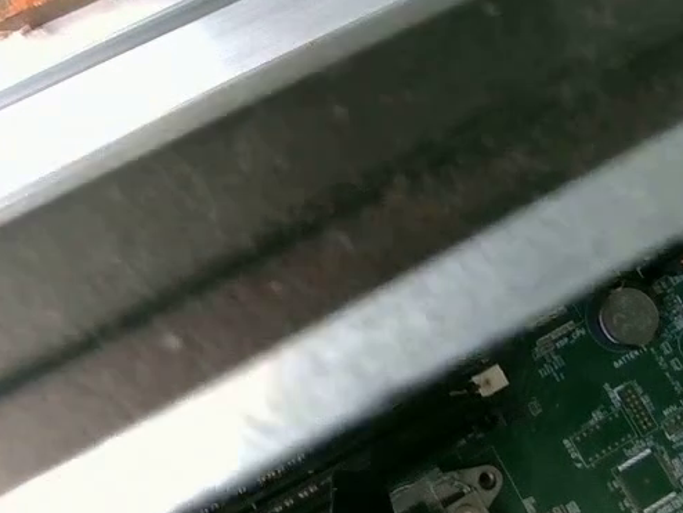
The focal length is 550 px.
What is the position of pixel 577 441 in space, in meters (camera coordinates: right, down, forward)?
(0.076, 0.060, 0.175)

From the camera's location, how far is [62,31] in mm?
217

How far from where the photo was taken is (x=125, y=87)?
21.6cm

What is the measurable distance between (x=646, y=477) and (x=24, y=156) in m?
0.25

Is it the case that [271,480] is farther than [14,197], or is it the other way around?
[14,197]

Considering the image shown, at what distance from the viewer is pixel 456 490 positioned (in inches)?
6.53

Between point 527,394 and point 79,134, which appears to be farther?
point 79,134

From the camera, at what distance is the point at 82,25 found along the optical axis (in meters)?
0.22

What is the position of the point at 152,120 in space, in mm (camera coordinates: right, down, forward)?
(-74, -53, 214)

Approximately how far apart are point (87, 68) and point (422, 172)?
22.4 centimetres

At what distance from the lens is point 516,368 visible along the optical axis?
0.18 m

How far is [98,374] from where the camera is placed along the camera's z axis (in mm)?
28

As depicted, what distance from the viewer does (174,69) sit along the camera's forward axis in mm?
218

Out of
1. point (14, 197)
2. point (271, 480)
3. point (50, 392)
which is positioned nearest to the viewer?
point (50, 392)

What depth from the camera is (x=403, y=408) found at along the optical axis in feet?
0.56

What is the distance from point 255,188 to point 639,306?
182 mm

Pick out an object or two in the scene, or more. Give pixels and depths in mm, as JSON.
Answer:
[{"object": "coin battery", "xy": [631, 314], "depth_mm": 179}]

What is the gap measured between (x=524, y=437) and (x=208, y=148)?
172 mm
